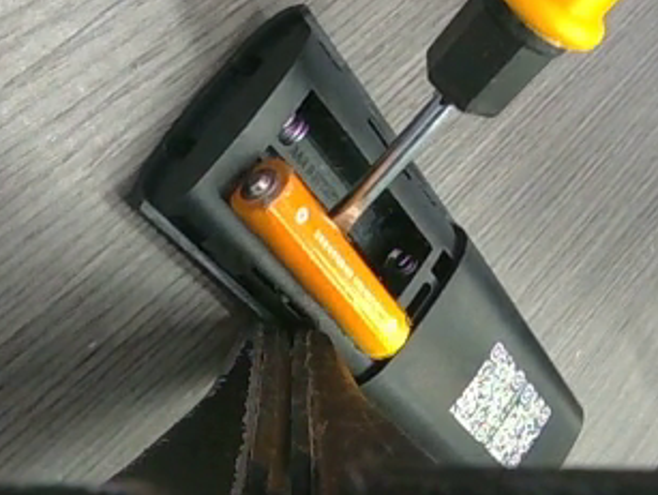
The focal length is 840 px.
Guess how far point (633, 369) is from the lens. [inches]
about 11.4 in
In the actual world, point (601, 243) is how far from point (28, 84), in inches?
about 7.1 in
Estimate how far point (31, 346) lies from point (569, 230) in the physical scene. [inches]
about 6.0 in
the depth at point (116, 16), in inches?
about 4.5 in
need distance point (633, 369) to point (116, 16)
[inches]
about 9.1 in
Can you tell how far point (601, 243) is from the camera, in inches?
about 9.6 in
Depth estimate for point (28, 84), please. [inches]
about 4.3 in
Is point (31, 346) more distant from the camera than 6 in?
nope
